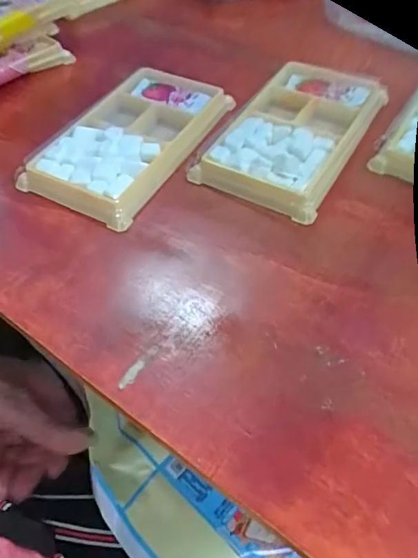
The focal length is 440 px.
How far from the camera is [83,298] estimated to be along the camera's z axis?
221 mm

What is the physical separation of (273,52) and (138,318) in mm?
312

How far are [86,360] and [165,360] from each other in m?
0.04

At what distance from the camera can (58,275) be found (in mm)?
231

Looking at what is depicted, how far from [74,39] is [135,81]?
0.427 ft

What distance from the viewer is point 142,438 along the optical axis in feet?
1.07

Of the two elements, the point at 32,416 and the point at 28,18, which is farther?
the point at 28,18

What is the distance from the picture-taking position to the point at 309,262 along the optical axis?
227mm

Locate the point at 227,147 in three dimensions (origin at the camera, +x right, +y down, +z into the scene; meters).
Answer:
(0.011, -0.080, 0.268)

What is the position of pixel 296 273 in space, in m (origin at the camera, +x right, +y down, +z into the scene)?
(0.044, -0.003, 0.224)

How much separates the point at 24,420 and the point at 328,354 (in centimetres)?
19.5

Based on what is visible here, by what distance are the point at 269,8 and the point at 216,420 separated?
363mm

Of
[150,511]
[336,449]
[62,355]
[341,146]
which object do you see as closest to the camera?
[336,449]

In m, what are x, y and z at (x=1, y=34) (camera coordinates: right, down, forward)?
(-0.148, -0.174, 0.314)

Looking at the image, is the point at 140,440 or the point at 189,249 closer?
the point at 189,249

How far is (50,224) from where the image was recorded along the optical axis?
0.25 meters

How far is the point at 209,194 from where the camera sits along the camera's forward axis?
0.26 metres

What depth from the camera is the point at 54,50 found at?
361mm

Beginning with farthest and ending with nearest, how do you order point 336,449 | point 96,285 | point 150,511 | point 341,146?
point 150,511, point 341,146, point 96,285, point 336,449

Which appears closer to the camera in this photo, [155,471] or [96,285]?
[96,285]

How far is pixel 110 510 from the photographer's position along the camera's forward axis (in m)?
0.29

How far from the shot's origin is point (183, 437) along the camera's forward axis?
7.00 inches

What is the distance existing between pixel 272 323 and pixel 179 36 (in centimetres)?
30.6
